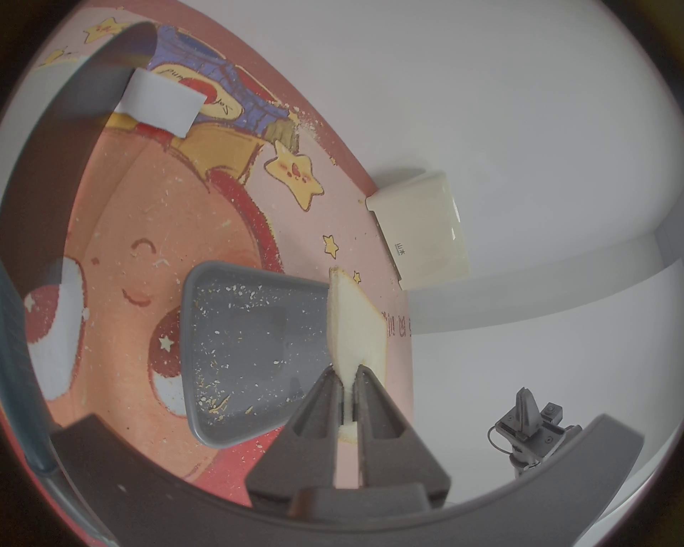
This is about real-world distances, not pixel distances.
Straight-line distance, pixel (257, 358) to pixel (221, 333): 3 centimetres.
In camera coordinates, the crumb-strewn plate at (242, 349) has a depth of 11 centimetres.
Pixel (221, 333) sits 10 centimetres from the camera.
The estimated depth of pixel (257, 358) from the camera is 11 centimetres.
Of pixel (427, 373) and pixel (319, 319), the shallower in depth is pixel (319, 319).
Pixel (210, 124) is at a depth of 11 centimetres.
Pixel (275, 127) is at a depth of 17 centimetres.
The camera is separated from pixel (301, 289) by 16 centimetres.
